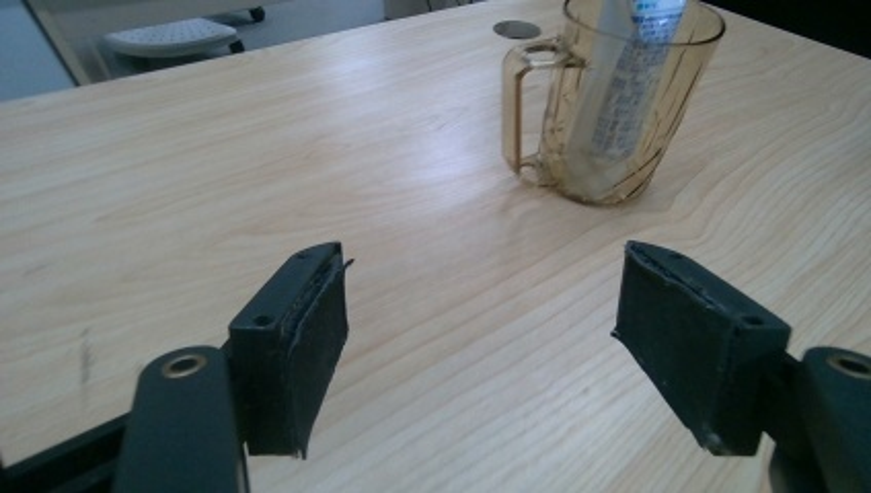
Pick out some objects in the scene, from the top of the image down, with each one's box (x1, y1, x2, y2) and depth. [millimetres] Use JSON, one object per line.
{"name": "amber plastic mug", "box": [503, 0, 725, 205], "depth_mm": 225}
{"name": "white tube", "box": [565, 0, 686, 189], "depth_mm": 216}
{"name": "gray office chair", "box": [105, 8, 265, 60], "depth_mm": 1638}

